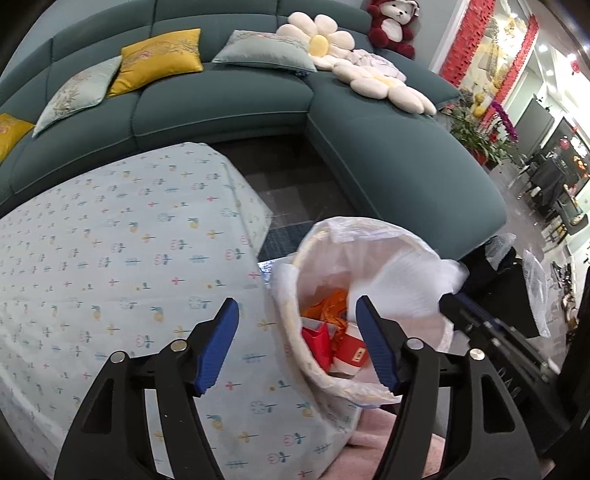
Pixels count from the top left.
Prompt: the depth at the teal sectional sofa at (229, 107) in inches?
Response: 26.8

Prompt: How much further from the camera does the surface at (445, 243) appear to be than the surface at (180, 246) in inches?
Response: 8.3

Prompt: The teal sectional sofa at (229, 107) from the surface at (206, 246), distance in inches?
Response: 25.0

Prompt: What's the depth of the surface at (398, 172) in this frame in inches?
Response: 21.6

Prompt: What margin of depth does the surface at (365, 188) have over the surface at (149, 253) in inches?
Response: 14.0

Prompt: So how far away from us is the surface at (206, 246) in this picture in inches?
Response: 11.0

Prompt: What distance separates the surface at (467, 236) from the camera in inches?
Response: 20.3

